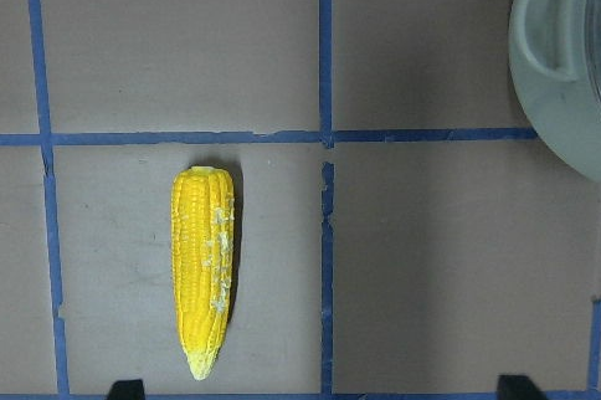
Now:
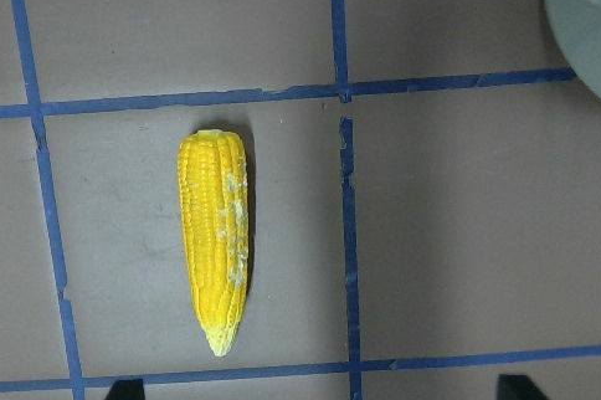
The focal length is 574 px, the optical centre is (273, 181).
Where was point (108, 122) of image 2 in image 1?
[111, 154]
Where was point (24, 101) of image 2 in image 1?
[36, 131]
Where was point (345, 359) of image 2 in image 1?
[318, 391]
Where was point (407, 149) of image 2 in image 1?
[384, 194]
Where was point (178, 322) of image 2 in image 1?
[162, 345]
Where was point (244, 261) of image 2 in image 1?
[226, 290]
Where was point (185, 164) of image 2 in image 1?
[178, 196]
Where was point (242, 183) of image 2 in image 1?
[229, 217]
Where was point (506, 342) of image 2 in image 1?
[471, 382]
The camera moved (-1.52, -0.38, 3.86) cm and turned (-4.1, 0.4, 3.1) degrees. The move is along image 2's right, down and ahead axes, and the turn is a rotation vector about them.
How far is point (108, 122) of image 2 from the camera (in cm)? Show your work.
In image 1: (111, 154)
Lens distortion: small
Without the rotation = (111, 154) rotated by (4.1, -0.4, -3.1) degrees = (103, 122)
Parallax in x = 103 - 108 = -5 px, too small to triangulate
Estimated depth ≈ 44.8 cm
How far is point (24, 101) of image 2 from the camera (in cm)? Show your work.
In image 1: (36, 131)
Lens distortion: small
Without the rotation = (36, 131) rotated by (4.1, -0.4, -3.1) degrees = (26, 102)
Parallax in x = 26 - 24 = 2 px, too small to triangulate
Estimated depth ≈ 44.4 cm
